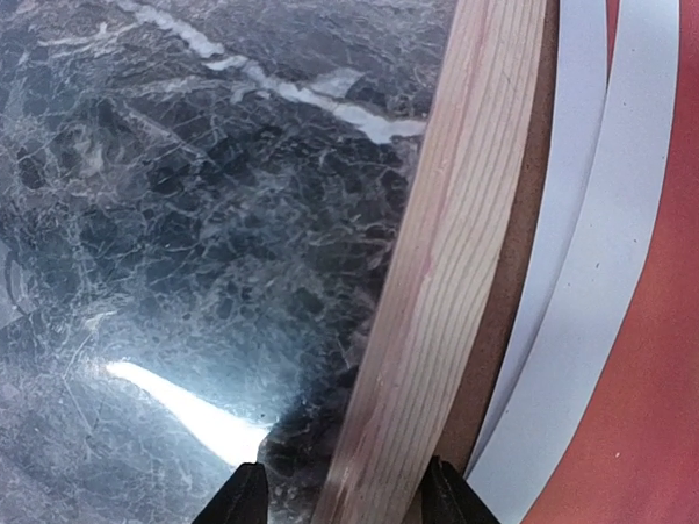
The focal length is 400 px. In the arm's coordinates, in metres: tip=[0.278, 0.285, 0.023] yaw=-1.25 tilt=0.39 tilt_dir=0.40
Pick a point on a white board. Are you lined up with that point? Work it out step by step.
White board: pixel (575, 163)
Going straight down, the gripper lands at: (344, 481)
Gap right in the picture ~ 0.060 m
Gap up in the picture ~ 0.082 m
Picture right, in the arm's axes = (cos(yaw), sin(yaw)) = (cos(-1.25), sin(-1.25)) = (0.315, -0.949)
Picture up, in the arm's axes = (-sin(yaw), cos(yaw)) = (0.949, 0.315)
Move = gap right * picture right + gap up * picture up = 0.060 * (0.315, -0.949) + 0.082 * (0.949, 0.315) = (0.097, -0.031) m
New position = tip + move = (0.278, 0.285) + (0.097, -0.031) = (0.375, 0.254) m
Length of the move = sqrt(0.097**2 + (-0.031)**2) = 0.102 m
Lined up (within 0.02 m)? 0.102 >= 0.02, so no
